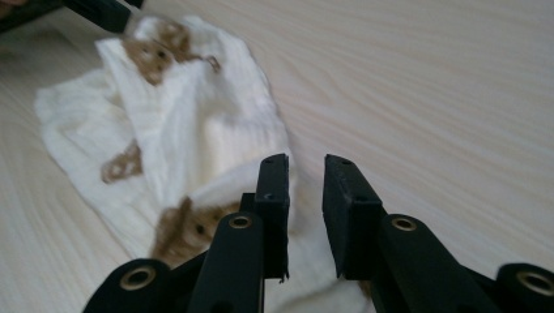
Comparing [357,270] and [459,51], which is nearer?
[357,270]

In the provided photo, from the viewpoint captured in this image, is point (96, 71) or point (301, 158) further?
point (96, 71)

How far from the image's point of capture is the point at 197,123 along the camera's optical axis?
17.2 centimetres

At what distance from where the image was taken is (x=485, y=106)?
19.5 centimetres

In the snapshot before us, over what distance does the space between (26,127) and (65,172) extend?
67 mm

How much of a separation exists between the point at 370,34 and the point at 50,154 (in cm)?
27.1

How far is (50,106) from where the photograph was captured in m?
0.23

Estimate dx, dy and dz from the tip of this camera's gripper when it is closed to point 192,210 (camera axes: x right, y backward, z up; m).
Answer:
(-0.050, -0.028, -0.020)

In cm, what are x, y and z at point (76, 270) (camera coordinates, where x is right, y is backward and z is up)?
(-10.8, -15.2, -6.2)

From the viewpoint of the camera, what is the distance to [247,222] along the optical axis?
2.83 inches

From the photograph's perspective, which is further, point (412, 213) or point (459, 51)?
point (459, 51)

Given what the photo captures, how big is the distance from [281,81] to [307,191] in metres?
0.10

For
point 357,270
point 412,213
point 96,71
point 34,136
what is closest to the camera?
point 357,270

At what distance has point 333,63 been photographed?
23.2cm

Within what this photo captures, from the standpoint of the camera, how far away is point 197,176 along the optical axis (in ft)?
0.52

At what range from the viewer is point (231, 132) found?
0.17 meters

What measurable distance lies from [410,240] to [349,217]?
0.01 meters

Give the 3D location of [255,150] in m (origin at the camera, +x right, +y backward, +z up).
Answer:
(-0.013, -0.169, 0.003)

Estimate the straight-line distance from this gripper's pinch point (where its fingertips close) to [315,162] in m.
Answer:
0.07

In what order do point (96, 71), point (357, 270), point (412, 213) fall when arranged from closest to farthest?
point (357, 270), point (412, 213), point (96, 71)

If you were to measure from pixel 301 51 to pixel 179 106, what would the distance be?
0.396 feet

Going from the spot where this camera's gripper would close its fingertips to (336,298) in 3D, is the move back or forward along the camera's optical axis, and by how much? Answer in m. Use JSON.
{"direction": "forward", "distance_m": 0.023}

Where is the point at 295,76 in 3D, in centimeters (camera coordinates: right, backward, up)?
(1.5, -22.6, 6.4)

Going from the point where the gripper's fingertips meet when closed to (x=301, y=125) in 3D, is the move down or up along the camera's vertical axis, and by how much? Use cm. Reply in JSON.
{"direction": "up", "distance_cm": 2.8}

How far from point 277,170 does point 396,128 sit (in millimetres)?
128

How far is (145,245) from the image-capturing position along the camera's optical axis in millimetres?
157

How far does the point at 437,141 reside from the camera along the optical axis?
0.597 ft
